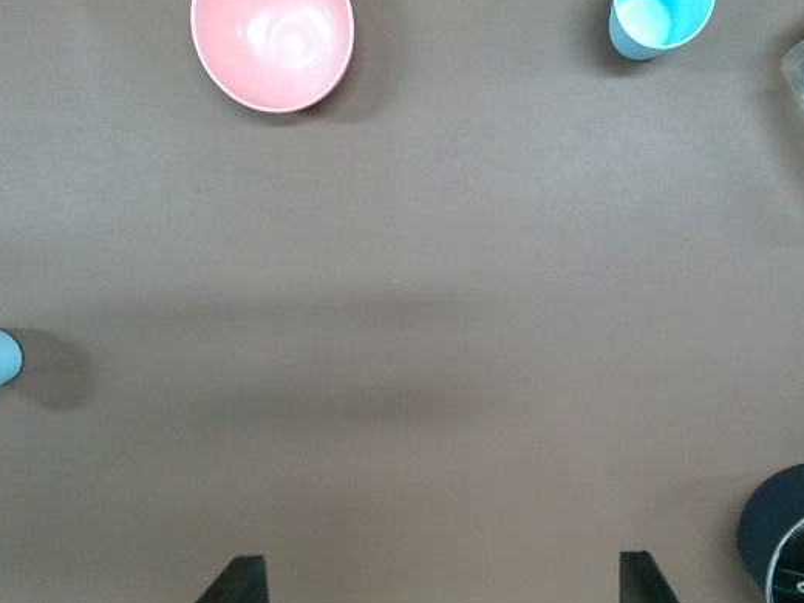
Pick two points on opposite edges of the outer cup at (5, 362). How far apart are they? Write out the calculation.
Physical span ≈ 4.9 cm
Opposite edges: (5, 333), (5, 382)
Span in the image = 382 − 333 = 49 px
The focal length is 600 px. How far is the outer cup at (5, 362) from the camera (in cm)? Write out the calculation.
Depth = focal length × physical span / span in the image = 600 × 4.9 / 49 = 60.0 cm
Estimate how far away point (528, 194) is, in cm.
56.1
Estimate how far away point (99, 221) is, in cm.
58.0
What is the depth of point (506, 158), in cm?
55.5
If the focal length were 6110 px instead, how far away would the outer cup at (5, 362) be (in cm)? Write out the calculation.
Depth = focal length × physical span / span in the image = 6110 × 4.9 / 49 = 611.0 cm
